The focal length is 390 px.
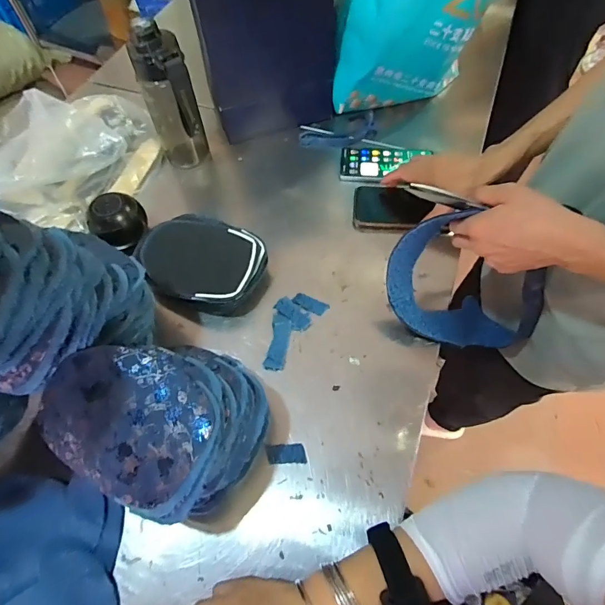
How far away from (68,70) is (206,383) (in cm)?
242.1

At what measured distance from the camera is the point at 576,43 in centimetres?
116.3

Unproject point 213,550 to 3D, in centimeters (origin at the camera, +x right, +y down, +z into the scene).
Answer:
(-9.2, 25.6, 40.8)

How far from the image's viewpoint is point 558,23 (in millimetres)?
1135

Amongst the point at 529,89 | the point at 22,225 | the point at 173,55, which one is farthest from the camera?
the point at 529,89

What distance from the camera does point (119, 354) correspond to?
0.380 meters

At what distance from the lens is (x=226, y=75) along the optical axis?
61.4 cm

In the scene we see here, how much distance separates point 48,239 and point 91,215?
23.0cm

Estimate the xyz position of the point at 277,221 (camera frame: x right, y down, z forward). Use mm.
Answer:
(-40, -131, 633)

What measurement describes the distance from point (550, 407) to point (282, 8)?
132.6 cm

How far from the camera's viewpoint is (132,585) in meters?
0.393

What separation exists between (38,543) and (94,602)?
0.272 feet

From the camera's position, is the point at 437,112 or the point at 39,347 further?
the point at 437,112

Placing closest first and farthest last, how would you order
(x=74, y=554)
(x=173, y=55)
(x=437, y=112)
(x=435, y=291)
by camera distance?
(x=74, y=554) < (x=173, y=55) < (x=435, y=291) < (x=437, y=112)

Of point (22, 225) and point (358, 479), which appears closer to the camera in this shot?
point (22, 225)

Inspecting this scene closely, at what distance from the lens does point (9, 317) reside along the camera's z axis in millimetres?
302

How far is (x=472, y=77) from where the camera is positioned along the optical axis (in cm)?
103.5

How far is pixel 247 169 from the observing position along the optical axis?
2.274 ft

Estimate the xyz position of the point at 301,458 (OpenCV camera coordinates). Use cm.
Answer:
(-0.1, 17.6, 44.5)

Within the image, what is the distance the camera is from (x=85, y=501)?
16.41 inches

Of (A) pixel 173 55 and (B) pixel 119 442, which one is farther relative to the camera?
(A) pixel 173 55

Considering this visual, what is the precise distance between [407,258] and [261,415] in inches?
9.58

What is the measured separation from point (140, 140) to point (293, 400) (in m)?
0.515
